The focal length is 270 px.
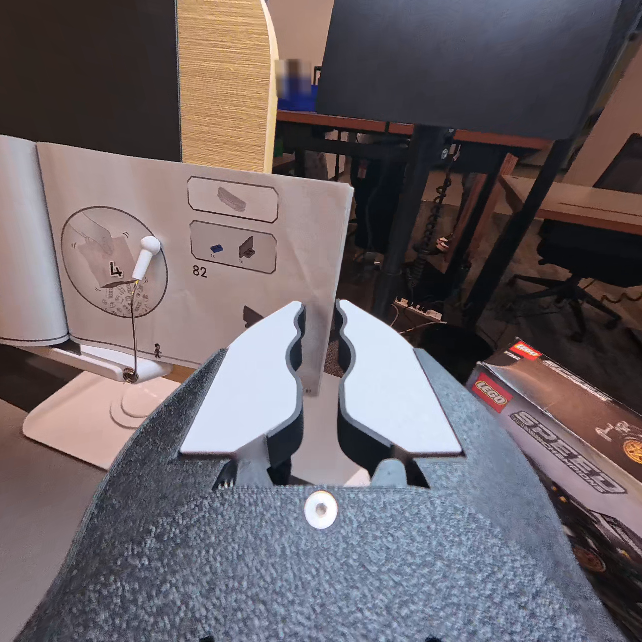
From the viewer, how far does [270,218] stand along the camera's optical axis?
13.6cm

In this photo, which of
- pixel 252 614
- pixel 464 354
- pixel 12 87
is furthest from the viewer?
pixel 464 354

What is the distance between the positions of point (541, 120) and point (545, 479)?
0.273 meters

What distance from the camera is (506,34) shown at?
0.162 metres

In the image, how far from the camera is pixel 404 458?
0.205 feet

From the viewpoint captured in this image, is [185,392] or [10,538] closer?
[185,392]

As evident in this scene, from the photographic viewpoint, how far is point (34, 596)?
0.207m

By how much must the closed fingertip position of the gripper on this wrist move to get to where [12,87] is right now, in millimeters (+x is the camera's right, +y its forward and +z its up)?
(-167, 2, 118)

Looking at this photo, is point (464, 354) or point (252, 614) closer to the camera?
point (252, 614)

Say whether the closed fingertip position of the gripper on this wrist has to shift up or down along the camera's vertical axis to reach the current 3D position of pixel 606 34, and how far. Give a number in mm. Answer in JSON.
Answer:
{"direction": "up", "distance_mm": 150}

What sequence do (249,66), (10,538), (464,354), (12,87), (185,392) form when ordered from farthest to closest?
(464,354) → (10,538) → (12,87) → (249,66) → (185,392)

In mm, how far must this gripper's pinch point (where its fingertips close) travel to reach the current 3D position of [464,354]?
1466

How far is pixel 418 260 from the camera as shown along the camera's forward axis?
5.625 ft

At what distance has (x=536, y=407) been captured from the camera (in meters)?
0.210

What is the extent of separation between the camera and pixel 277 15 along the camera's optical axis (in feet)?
10.529

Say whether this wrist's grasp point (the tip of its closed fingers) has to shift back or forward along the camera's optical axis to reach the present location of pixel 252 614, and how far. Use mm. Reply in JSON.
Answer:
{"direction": "back", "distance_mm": 106}

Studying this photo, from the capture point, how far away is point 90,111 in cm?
14.1

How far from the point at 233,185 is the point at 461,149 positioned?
4.044 feet

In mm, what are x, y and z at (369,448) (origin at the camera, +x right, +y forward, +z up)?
(12, 69, -32)

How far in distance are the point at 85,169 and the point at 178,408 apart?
16.2 centimetres

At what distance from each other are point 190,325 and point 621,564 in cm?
35.2

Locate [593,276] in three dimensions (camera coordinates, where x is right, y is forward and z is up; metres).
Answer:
(1.467, 1.451, 0.239)

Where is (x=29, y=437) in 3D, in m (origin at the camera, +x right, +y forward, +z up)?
(-0.318, 0.294, -0.127)

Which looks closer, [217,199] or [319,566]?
[319,566]

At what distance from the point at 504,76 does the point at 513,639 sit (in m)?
0.255

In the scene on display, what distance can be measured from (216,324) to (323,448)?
21.8cm

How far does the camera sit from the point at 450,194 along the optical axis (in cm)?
396.4
